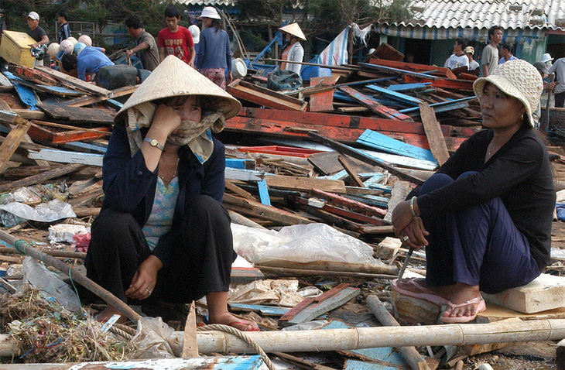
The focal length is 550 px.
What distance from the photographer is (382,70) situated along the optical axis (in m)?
10.7

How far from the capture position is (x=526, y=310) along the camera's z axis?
2.75m

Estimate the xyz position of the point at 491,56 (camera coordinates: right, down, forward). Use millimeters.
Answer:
(3610, -2230, 9547)

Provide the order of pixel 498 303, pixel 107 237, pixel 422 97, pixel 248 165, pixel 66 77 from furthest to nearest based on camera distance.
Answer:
pixel 422 97, pixel 66 77, pixel 248 165, pixel 498 303, pixel 107 237

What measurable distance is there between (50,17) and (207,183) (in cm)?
1994

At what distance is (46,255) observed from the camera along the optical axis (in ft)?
9.33

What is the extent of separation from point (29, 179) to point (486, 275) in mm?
4228

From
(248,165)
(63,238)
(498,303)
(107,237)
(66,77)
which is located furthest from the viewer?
(66,77)

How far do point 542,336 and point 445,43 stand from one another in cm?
1753

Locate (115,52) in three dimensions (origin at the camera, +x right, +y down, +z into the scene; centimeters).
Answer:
(-558, -444, 1847)

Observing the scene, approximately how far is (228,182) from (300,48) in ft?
18.8

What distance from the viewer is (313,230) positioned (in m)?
3.95

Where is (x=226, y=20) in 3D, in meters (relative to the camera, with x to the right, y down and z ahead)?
(-1.81, -5.31, 17.81)

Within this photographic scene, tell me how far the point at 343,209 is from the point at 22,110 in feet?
14.0

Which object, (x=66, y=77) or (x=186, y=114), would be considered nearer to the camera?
(x=186, y=114)

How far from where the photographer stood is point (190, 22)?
18578 millimetres

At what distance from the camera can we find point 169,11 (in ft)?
27.5

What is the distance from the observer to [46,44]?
1227cm

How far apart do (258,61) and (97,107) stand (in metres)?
9.38

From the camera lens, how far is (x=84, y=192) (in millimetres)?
5203

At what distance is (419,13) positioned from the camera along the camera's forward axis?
18609mm

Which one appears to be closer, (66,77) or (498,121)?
(498,121)

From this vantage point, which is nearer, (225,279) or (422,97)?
(225,279)
